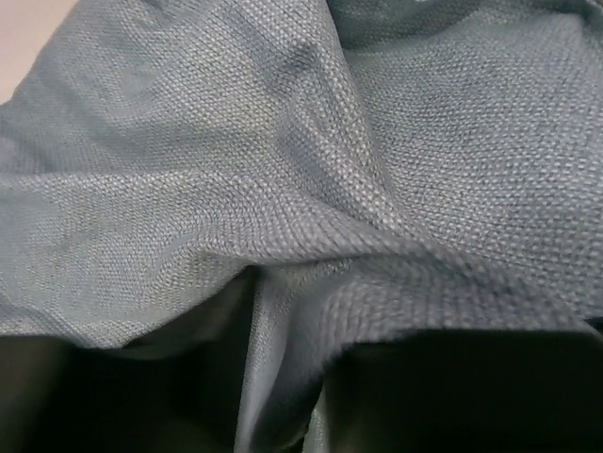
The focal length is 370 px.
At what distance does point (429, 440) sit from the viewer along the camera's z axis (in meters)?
0.027

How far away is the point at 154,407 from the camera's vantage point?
0.050m

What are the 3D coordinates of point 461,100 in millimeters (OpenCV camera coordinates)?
(65, -51, 144)

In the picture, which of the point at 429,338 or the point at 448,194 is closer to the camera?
the point at 429,338

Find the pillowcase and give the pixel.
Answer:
(377, 142)

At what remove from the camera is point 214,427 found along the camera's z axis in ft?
0.235

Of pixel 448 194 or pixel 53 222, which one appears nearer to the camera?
pixel 448 194

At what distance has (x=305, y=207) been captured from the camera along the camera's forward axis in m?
0.128

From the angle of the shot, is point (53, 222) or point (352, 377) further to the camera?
point (53, 222)

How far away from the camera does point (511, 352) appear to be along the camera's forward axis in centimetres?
3.2

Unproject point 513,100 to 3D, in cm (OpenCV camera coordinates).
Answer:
(8.1, -4.8, 13.6)

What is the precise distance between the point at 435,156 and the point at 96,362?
0.434ft

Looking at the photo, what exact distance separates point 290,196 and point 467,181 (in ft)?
0.209

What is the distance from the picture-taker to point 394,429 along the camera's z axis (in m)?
0.032

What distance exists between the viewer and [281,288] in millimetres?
131

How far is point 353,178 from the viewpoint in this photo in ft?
0.422

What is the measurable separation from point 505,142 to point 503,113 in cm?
1.3

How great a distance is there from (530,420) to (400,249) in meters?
0.082
